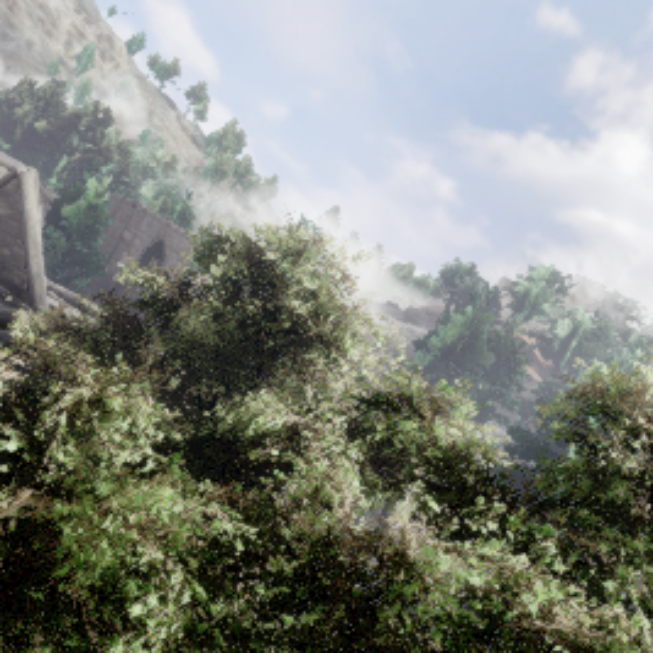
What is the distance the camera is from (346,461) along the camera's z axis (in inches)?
406

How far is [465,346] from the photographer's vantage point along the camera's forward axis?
148ft

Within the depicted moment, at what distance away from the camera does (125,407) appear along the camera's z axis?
5610mm

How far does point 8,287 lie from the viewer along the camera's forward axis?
18881 mm

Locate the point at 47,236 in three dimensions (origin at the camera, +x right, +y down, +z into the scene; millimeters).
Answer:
(-13945, -4505, 37344)

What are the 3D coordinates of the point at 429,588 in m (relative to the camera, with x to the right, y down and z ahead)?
(0.49, 1.33, 4.07)

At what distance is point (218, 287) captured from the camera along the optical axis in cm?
1400

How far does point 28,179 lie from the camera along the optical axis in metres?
20.5

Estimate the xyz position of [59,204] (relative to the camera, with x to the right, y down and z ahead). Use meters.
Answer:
(-13.31, -6.07, 37.39)

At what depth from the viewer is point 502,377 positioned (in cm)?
4725

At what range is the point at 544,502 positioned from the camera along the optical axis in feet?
19.6

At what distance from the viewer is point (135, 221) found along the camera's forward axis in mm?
51861
